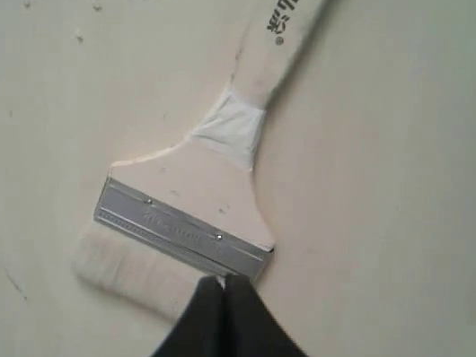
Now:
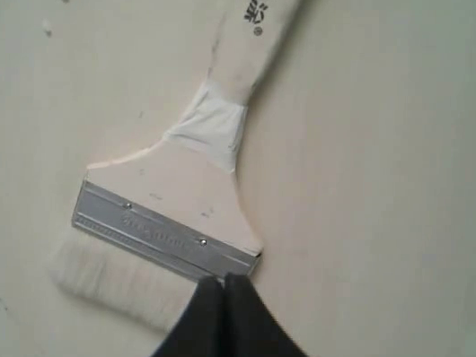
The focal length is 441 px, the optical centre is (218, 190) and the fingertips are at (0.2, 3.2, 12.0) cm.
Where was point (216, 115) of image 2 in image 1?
[236, 118]
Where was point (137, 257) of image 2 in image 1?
[156, 251]
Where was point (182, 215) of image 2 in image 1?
[200, 211]
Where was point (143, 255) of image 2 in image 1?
[161, 248]
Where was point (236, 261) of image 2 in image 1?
[250, 256]
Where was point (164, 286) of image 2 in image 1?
[181, 279]
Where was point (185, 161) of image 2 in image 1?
[205, 160]
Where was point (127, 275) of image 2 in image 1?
[146, 268]
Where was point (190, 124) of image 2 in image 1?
[212, 126]
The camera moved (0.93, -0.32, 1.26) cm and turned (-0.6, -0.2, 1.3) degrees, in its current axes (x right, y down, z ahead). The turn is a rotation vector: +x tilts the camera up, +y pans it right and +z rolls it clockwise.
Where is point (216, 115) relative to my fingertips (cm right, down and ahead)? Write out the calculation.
Same point in image 1: (236, 118)
Lens distortion: small
Without the rotation = (236, 118) rotated by (0.6, 0.2, -1.3) degrees = (236, 113)
Shift in x = 236 - 216 = 20 px
Pixels from centre = 236 - 218 = 18 px
Depth = (focal length * move right - pixels from centre * move ahead) / shift = (441 * 0.93 - 18 * 1.26) / 20 = (410.13 - 22.68) / 20 = 387.45 / 20 = 19.4 cm
Right of the camera = (x - centre x) * depth / focal length = (216 - 218) * 19.4 / 441 = -0.1 cm
Down from the camera = (y - centre y) * depth / focal length = (115 - 190) * 19.4 / 441 = -3.3 cm
Offset = (right, down, depth) - fingertips = (-0.1, -3.3, 19.4) - (0.2, 3.2, 12.0) = (-0.3, -6.5, 7.4) cm
Would closing now pinch that exact spot? no
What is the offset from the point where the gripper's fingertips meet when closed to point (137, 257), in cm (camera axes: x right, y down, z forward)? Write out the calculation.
Same point in image 1: (156, 251)
Lens distortion: small
Without the rotation = (156, 251) rotated by (0.6, 0.2, -1.3) degrees = (159, 248)
Shift in x = 159 - 137 = 22 px
Pixels from centre = 159 - 218 = -59 px
Depth = (focal length * move right - pixels from centre * move ahead) / shift = (441 * 0.93 - (-59) * 1.26) / 22 = (410.13 - (-74.34)) / 22 = 484.47 / 22 = 22.0 cm
Right of the camera = (x - centre x) * depth / focal length = (137 - 218) * 22.0 / 441 = -4.0 cm
Down from the camera = (y - centre y) * depth / focal length = (257 - 190) * 22.0 / 441 = 3.3 cm
Offset = (right, down, depth) - fingertips = (-4.0, 3.3, 22.0) - (0.2, 3.2, 12.0) = (-4.2, 0.1, 10.0) cm
Would closing now pinch that exact spot? no
